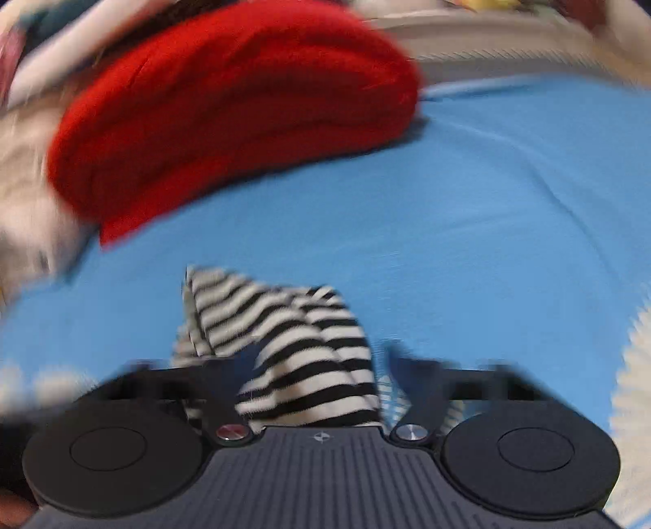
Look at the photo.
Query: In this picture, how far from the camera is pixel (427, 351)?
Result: I'd estimate 191 millimetres.
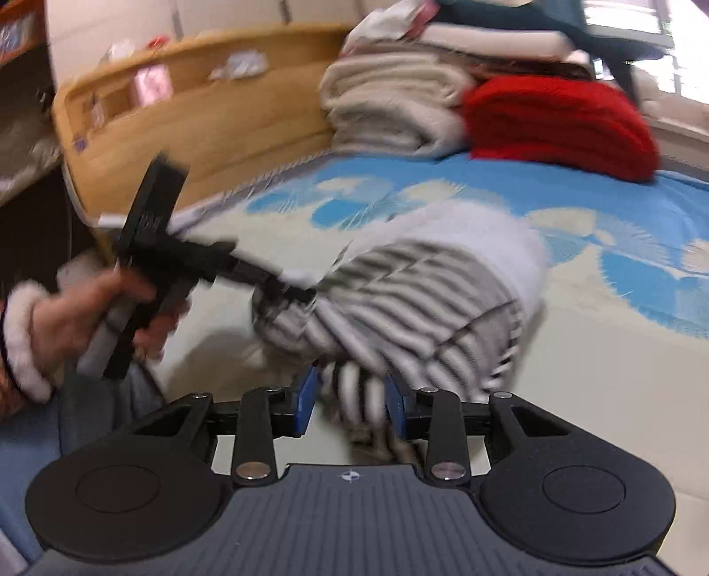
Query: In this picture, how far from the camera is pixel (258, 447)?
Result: I'd estimate 65 millimetres.
